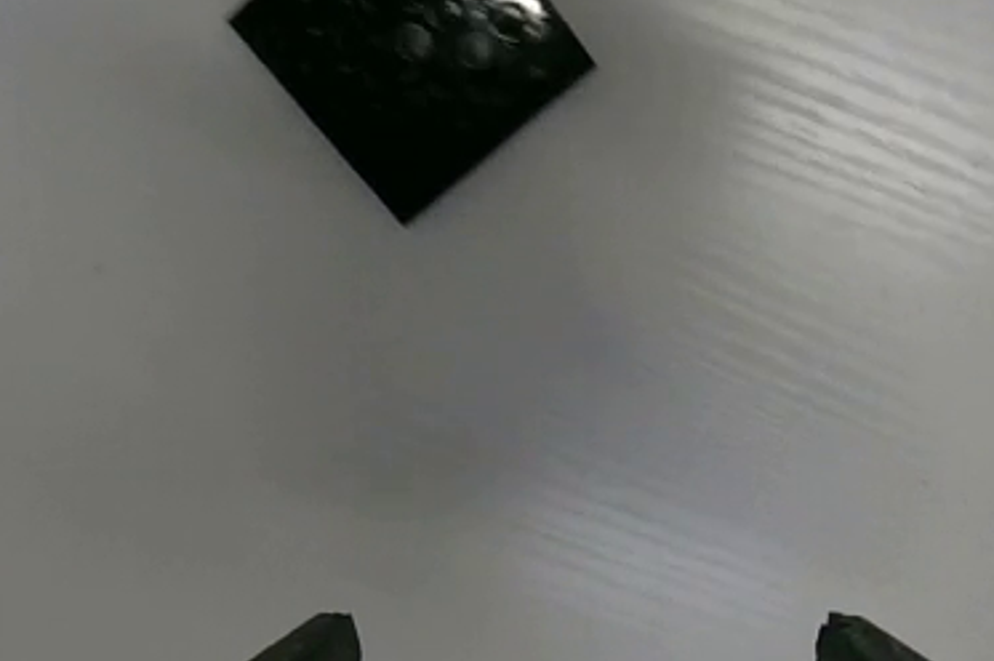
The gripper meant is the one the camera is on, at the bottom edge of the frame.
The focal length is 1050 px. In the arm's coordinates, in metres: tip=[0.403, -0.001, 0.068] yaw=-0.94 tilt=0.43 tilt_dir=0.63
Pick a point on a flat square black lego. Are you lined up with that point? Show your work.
Flat square black lego: at (414, 22)
Spot straight below the gripper: (586, 421)
Offset right in the image ≈ -0.030 m
Offset up in the image ≈ 0.079 m
Image right, in the arm's axes = (cos(yaw), sin(yaw)) = (cos(-0.94), sin(-0.94)) = (0.590, -0.808)
Image up, in the arm's axes = (-sin(yaw), cos(yaw)) = (0.808, 0.590)
Move = offset right × image right + offset up × image up = -0.030 × (0.590, -0.808) + 0.079 × (0.808, 0.590) = (0.046, 0.071) m
Target = tip + move = (0.403, -0.001) + (0.046, 0.071) = (0.449, 0.070) m
Distance to move = √(0.046² + 0.071²) = 0.085 m
Lined up (within 0.02 m)? 0.085 ≥ 0.02, so no
